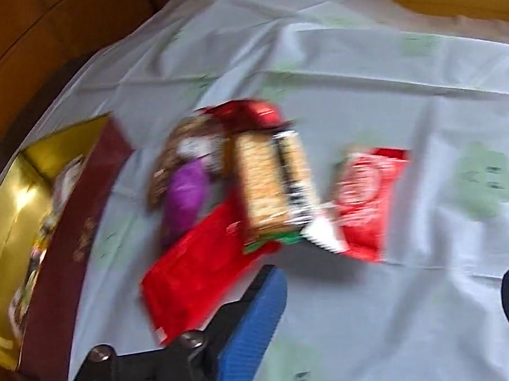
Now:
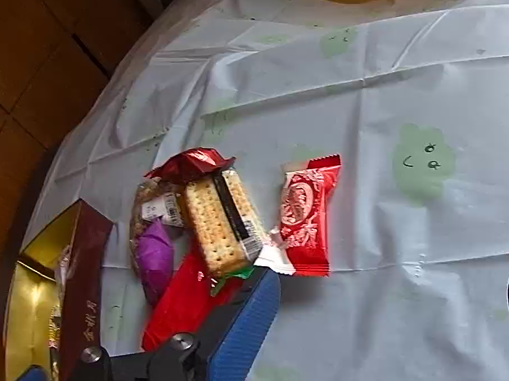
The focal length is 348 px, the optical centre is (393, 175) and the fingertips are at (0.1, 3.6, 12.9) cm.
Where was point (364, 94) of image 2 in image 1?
[439, 102]
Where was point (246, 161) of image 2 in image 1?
[307, 128]
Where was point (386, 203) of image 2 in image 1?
[444, 209]
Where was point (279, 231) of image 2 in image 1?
[335, 206]
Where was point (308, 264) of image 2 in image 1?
[359, 246]
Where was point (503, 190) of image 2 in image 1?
out of view
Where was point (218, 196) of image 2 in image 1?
[275, 154]
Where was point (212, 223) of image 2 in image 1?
[263, 178]
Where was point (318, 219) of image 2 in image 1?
[380, 205]
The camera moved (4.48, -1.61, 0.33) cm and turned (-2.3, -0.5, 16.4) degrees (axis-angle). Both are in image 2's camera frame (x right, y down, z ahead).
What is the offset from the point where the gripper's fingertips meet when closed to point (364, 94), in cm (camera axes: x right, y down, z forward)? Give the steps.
In image 1: (439, 102)
Lens distortion: small
With the camera's turn undone = (439, 102) rotated by (2.3, 0.5, -16.4) degrees = (418, 77)
Disparity in x = 418 - 364 = 54 px
Pixels from centre = 418 - 393 = 25 px
Depth = (focal length · move right - pixels from centre · move ahead) / disparity = (348 · 4.48 - 25 · 0.33) / 54 = (1559.04 - 8.25) / 54 = 1550.79 / 54 = 28.7 cm
Right of the camera = (x - centre x) · depth / focal length = (364 - 393) · 28.7 / 348 = -2.4 cm
Down from the camera = (y - centre y) · depth / focal length = (94 - 175) · 28.7 / 348 = -6.7 cm
Offset = (right, down, depth) - fingertips = (-2.4, -6.7, 28.7) - (0.1, 3.6, 12.9) = (-2.5, -10.3, 15.8) cm
Between the fingers? no
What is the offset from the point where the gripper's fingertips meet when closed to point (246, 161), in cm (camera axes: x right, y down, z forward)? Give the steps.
In image 1: (307, 128)
Lens distortion: too large to triangulate
Estimated depth ≈ 28.0 cm
Right of the camera ≈ -12.6 cm
Down from the camera ≈ -1.3 cm
Offset = (right, down, depth) - fingertips = (-12.6, -1.3, 28.0) - (0.1, 3.6, 12.9) = (-12.7, -4.9, 15.1) cm
Between the fingers? no
